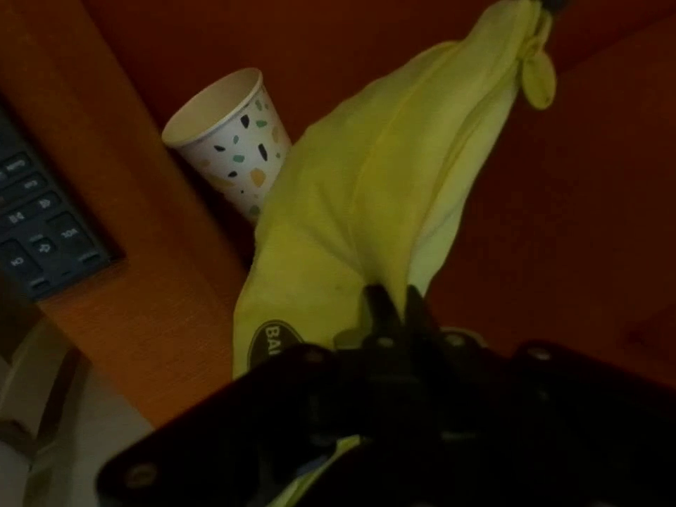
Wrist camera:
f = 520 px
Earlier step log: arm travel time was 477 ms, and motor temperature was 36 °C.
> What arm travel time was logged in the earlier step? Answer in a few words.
477 ms
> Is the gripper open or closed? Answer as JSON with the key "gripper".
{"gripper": "closed"}
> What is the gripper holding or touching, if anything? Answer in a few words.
A yellow banana-shaped pouch
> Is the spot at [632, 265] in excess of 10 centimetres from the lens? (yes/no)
yes
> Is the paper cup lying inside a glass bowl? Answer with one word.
No
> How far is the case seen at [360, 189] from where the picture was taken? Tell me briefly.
Somewhere near 16.3 centimetres.
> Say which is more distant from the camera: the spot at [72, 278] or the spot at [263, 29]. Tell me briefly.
Farther: the spot at [263, 29]
